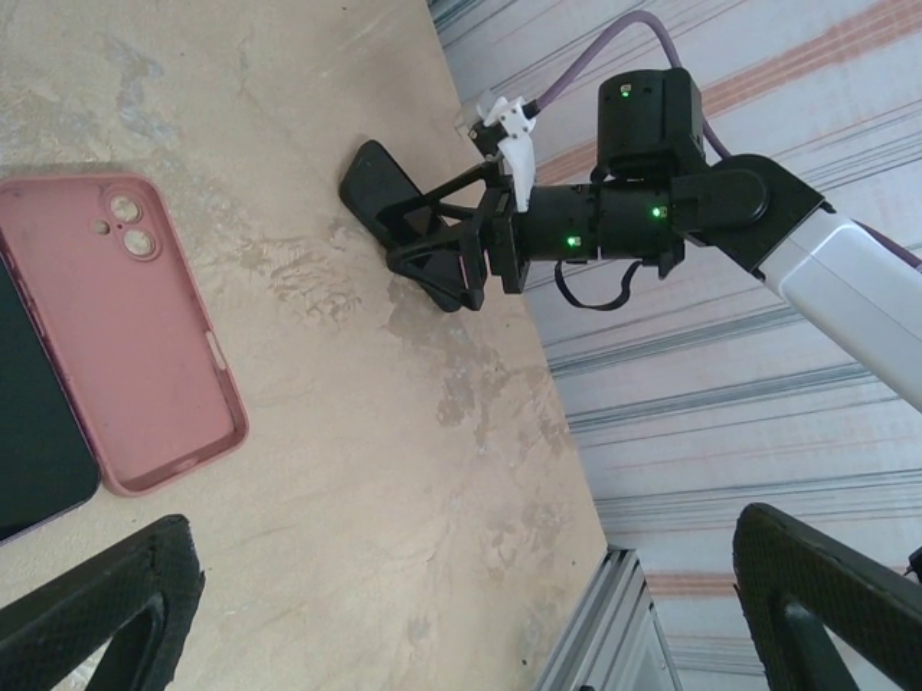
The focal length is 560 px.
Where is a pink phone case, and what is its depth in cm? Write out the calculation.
Pixel: (91, 248)
Edge pixels: (60, 177), (191, 469)
Size in pixels = sqrt((191 - 60)**2 + (469 - 177)**2) = 320 px
Physical size ~ 15.2 cm
Distance = focal length * physical size / size in pixels = 560 * 15.2 / 320 = 26.6 cm
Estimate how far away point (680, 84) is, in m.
0.37
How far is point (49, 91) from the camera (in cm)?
26.8
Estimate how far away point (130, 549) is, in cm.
7.7
